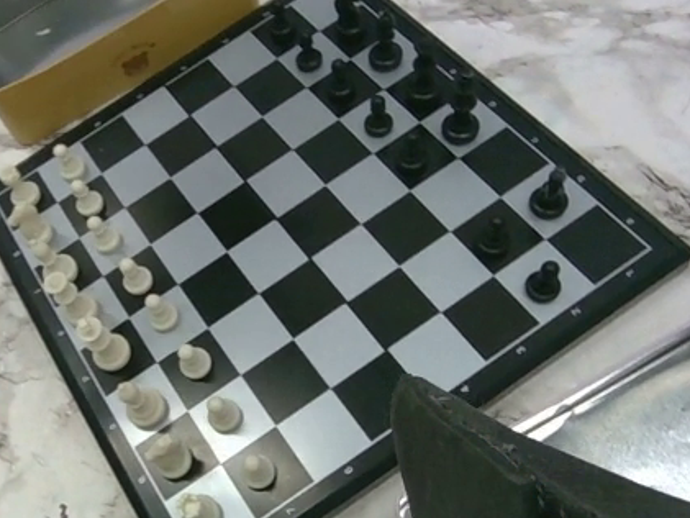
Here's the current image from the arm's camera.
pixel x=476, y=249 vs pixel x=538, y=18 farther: pixel x=538, y=18
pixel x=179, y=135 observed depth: 17 inches
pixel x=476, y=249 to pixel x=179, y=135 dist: 7 inches
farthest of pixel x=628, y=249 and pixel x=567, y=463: pixel x=628, y=249
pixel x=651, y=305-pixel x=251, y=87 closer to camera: pixel x=651, y=305
